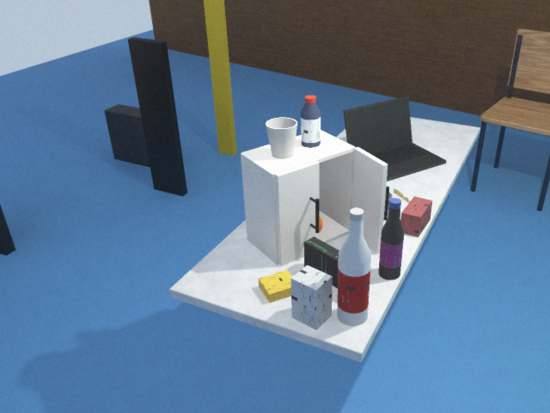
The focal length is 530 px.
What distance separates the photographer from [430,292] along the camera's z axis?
2.297m

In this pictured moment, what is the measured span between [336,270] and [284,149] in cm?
34.9

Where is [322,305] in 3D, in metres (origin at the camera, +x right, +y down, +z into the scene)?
(0.114, 0.236, 1.265)

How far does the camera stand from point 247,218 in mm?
1579

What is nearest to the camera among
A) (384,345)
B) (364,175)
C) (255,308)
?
(255,308)

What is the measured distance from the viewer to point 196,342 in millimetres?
2106

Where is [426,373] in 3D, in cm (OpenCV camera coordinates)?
(55.1, 60.7, 190.7)

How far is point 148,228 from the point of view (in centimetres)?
285.2

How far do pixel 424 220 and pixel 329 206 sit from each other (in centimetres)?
29.6

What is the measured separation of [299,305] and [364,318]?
164mm

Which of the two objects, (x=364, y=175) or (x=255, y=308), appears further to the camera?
(x=364, y=175)

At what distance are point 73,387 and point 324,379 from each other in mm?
894

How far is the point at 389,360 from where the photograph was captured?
1970 mm

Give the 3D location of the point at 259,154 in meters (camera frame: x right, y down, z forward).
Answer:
(-0.041, -0.144, 1.478)

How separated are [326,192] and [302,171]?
0.292 meters

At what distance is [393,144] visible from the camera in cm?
214.4

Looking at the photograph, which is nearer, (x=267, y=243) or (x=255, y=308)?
(x=255, y=308)

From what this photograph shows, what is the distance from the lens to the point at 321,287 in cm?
123.4

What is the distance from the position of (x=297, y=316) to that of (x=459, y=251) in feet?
4.927

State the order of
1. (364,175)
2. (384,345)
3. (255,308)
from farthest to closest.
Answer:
(384,345), (364,175), (255,308)

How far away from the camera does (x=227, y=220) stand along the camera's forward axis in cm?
288.6

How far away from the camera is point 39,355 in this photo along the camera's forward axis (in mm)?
2092

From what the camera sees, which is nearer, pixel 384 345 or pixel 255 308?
pixel 255 308
